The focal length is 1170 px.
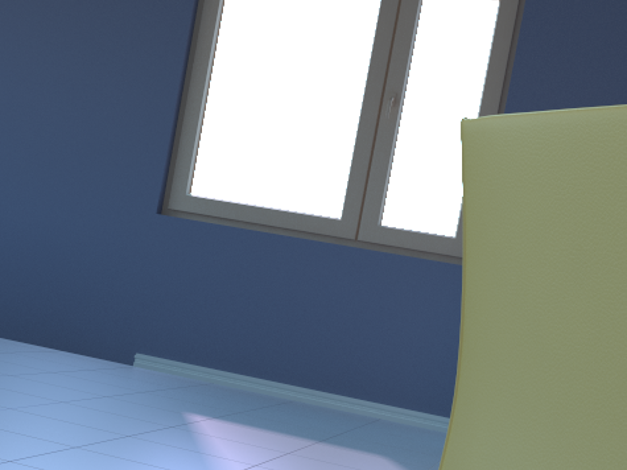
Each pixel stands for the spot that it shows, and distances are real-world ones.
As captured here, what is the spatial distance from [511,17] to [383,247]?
1.11 meters

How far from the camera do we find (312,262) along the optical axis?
5.19m

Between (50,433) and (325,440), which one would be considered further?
(325,440)

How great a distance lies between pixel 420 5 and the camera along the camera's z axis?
17.2 ft

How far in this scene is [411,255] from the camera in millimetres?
5158

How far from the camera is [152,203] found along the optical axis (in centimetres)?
540

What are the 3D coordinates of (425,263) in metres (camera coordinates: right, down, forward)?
(0.48, 0.12, 5.08)

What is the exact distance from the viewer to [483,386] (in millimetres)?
1046

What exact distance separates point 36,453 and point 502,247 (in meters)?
2.02

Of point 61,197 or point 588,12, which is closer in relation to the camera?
point 588,12

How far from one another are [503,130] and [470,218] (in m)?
0.11

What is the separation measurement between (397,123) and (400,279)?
686mm

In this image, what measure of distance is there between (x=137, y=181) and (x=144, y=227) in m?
0.22

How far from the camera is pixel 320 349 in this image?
5.16 metres

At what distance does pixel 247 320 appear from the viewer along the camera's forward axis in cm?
524

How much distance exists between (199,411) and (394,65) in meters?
1.89

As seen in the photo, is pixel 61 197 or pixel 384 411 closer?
pixel 384 411

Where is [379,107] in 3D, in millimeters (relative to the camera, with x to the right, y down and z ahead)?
(286, -555, 5229)

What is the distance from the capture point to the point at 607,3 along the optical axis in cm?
499

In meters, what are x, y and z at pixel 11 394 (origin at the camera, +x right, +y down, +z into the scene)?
(-0.98, 0.51, 3.71)

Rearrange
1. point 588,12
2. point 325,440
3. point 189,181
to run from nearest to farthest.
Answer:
point 325,440, point 588,12, point 189,181

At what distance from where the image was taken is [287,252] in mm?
5225

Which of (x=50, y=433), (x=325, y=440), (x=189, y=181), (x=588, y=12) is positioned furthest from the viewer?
(x=189, y=181)
